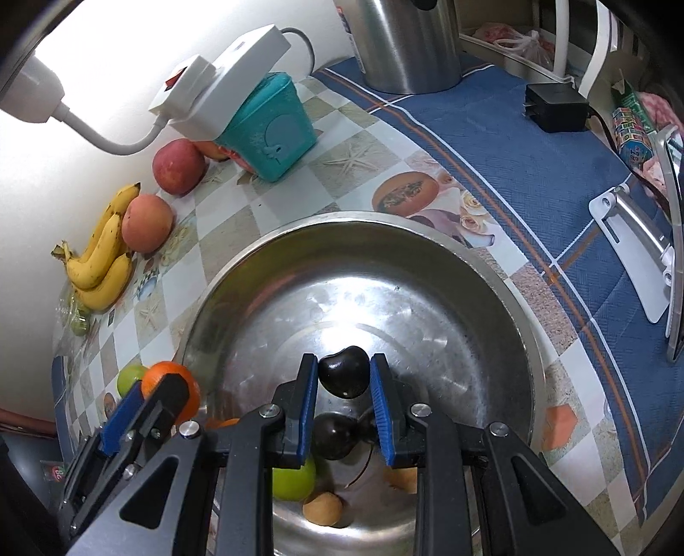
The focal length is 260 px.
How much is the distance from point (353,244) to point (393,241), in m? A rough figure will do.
0.03 metres
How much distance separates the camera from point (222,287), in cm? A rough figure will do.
17 centimetres
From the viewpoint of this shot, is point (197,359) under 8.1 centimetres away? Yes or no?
no
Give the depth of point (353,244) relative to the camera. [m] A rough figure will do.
0.16 metres
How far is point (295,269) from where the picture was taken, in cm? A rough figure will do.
18 centimetres
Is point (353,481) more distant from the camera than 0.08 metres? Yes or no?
yes
